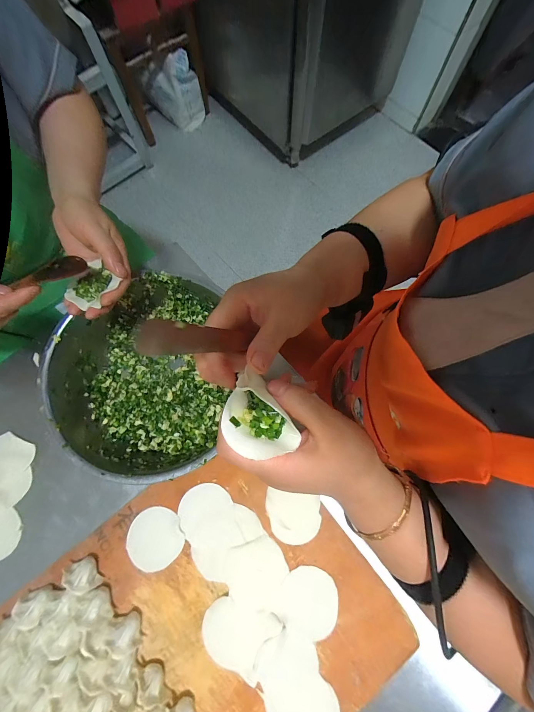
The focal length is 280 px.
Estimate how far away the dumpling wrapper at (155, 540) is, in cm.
38.8
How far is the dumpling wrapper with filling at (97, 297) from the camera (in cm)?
33.3
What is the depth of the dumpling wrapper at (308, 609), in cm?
36.4
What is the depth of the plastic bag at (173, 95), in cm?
128.5
